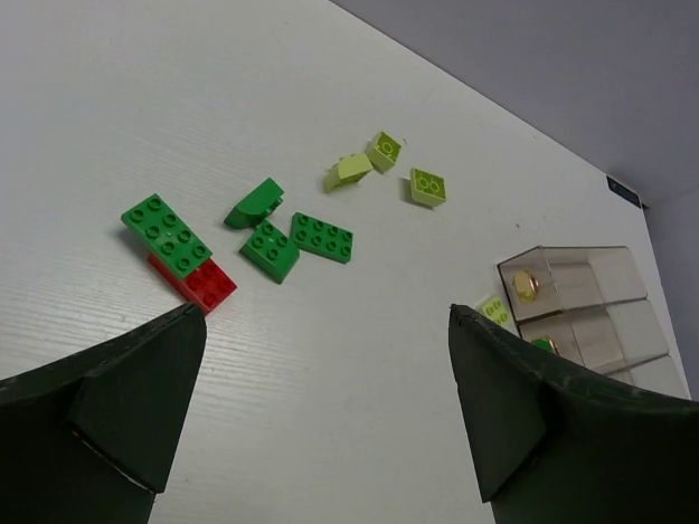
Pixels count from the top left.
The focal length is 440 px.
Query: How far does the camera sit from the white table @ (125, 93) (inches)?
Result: 14.7 inches
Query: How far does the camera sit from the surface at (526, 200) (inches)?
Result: 25.7 inches
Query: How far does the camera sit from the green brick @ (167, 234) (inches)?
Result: 12.8 inches
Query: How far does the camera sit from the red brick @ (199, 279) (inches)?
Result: 13.2 inches
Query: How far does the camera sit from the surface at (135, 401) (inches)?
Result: 3.9 inches
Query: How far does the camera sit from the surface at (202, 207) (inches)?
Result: 14.8 inches
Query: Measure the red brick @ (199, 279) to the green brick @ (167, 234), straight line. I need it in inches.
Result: 1.6 inches
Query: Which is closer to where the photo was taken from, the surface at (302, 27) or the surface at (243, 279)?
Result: the surface at (243, 279)
